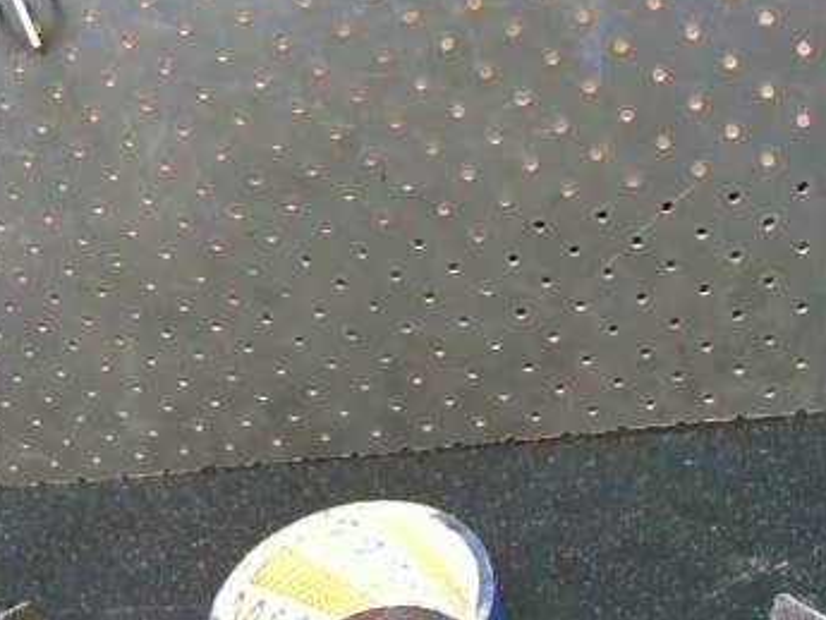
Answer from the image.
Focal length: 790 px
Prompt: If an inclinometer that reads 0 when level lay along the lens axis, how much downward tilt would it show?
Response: Roughly 26°.

